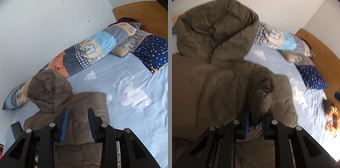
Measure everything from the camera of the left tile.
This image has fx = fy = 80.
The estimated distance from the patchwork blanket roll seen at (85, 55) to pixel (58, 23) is sixty-six centimetres.
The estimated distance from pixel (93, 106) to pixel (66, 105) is sixteen centimetres.
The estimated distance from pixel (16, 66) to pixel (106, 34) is one hundred thirty-one centimetres.
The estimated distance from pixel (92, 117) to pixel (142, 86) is thirty-two centimetres.
